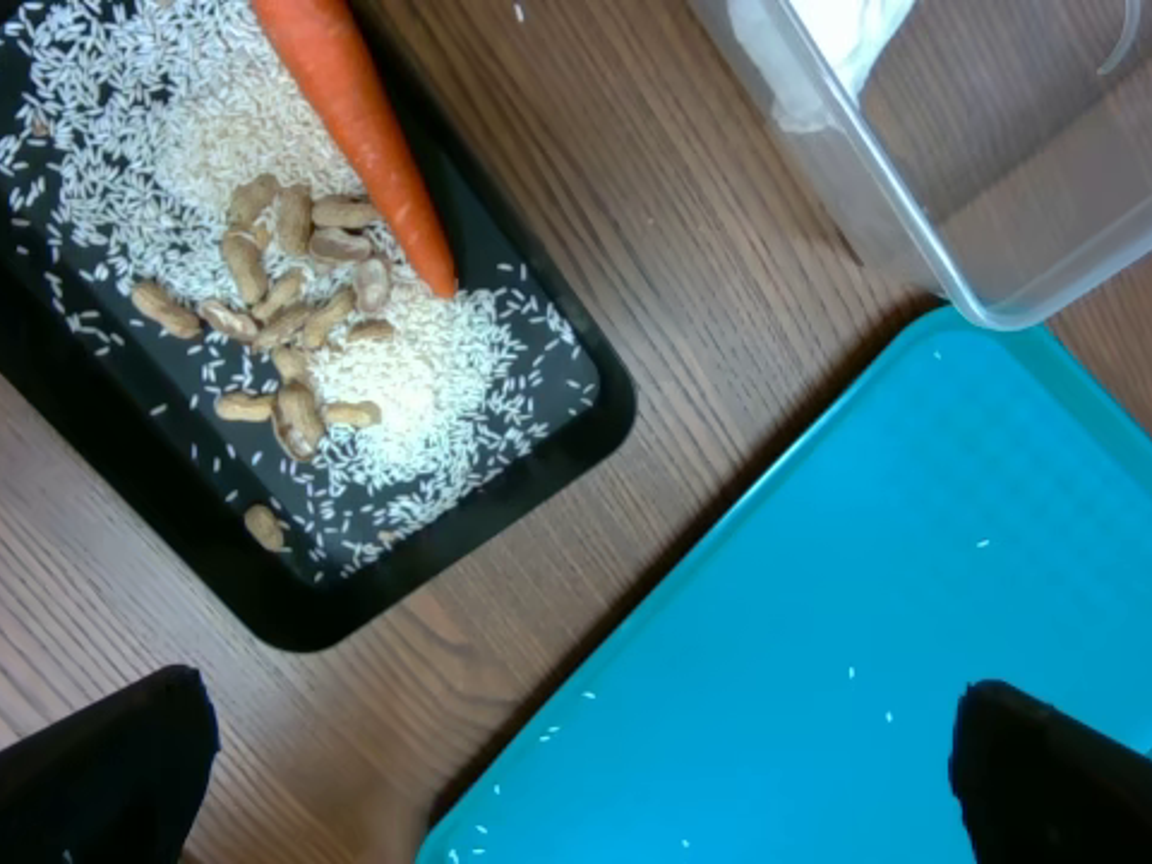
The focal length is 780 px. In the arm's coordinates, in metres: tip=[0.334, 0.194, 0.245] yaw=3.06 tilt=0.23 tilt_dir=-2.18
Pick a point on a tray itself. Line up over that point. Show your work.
Tray itself: at (975, 538)
Going straight down, the gripper lands at: (517, 361)
Gap right in the picture ≈ 0.223 m
Gap up in the picture ≈ -0.089 m
Picture right, in the arm's axes = (cos(yaw), sin(yaw)) = (cos(3.06), sin(3.06)) = (-0.997, 0.082)
Picture up, in the arm's axes = (-sin(yaw), cos(yaw)) = (-0.082, -0.997)
Move = gap right · picture right + gap up · picture up = 0.223 · (-0.997, 0.082) + (-0.089) · (-0.082, -0.997) = (-0.215, 0.107) m
Target = tip + move = (0.334, 0.194) + (-0.215, 0.107) = (0.119, 0.301) m
Distance to move = √((-0.215)² + 0.107²) = 0.240 m
Lined up to begin with (within 0.02 m)? 0.240 ≥ 0.02, so no
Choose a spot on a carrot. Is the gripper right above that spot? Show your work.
Carrot: at (346, 85)
Going straight down, the gripper lands at: (517, 361)
Gap right in the picture ≈ -0.061 m
Gap up in the picture ≈ 0.105 m
Picture right, in the arm's axes = (cos(yaw), sin(yaw)) = (cos(3.06), sin(3.06)) = (-0.997, 0.082)
Picture up, in the arm's axes = (-sin(yaw), cos(yaw)) = (-0.082, -0.997)
Move = gap right · picture right + gap up · picture up = -0.061 · (-0.997, 0.082) + 0.105 · (-0.082, -0.997) = (0.052, -0.110) m
Target = tip + move = (0.334, 0.194) + (0.052, -0.110) = (0.386, 0.084) m
Distance to move = √(0.052² + (-0.110)²) = 0.122 m
Lined up (within 0.02 m)? 0.122 ≥ 0.02, so no
